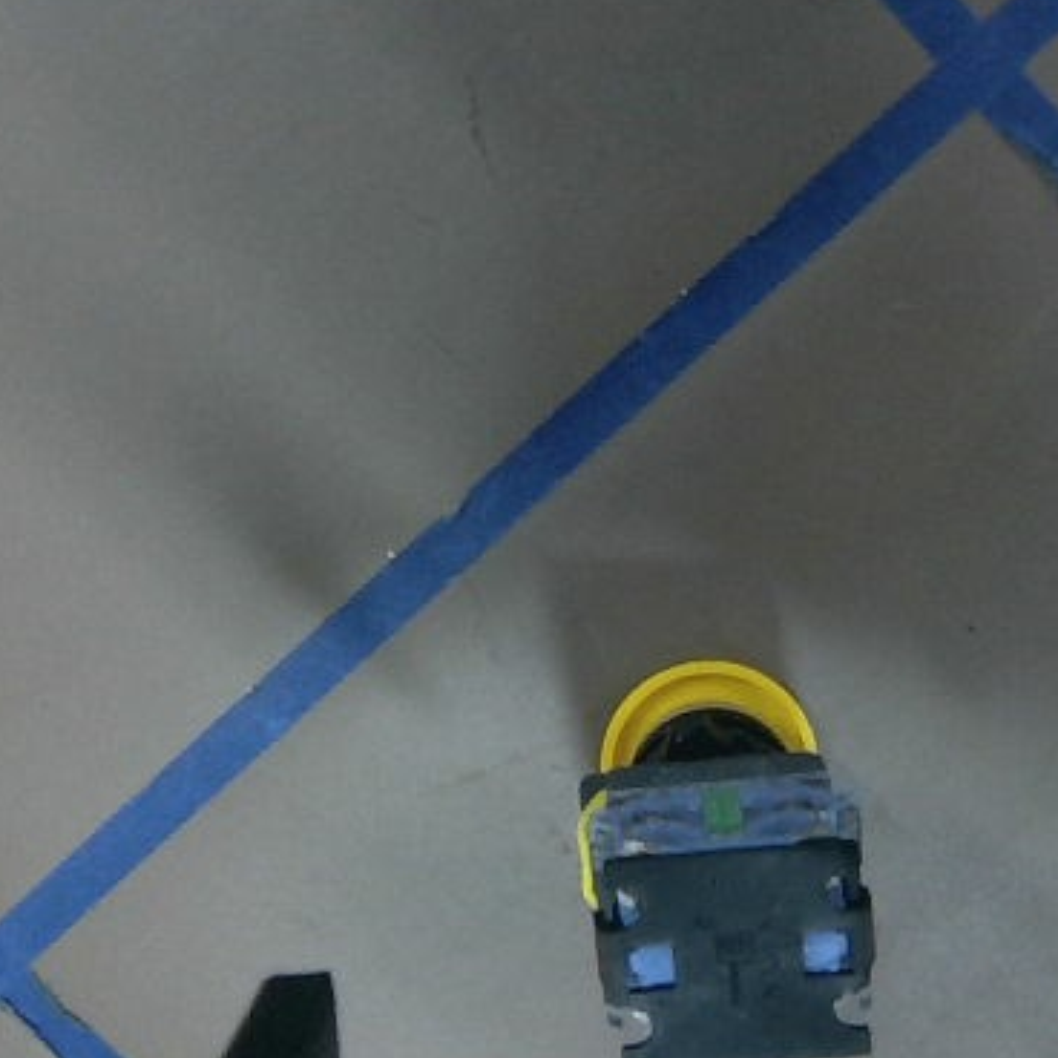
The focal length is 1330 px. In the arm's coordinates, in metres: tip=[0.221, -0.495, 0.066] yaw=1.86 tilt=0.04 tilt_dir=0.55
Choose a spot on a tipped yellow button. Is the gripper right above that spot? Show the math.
Tipped yellow button: pixel (717, 872)
Going straight down, the gripper lands at: (726, 950)
Error right in the picture ~ -0.001 m
Error up in the picture ~ 0.011 m
Picture right, in the arm's axes = (cos(yaw), sin(yaw)) = (cos(1.86), sin(1.86)) = (-0.285, 0.958)
Picture up, in the arm's axes = (-sin(yaw), cos(yaw)) = (-0.958, -0.285)
Move = error right * picture right + error up * picture up = -0.001 * (-0.285, 0.958) + 0.011 * (-0.958, -0.285) = (-0.010, -0.004) m
Target = tip + move = (0.221, -0.495) + (-0.010, -0.004) = (0.211, -0.499) m
Distance to move = sqrt((-0.010)**2 + (-0.004)**2) = 0.011 m
Lined up (within 0.02 m)? 0.011 < 0.02, so yes
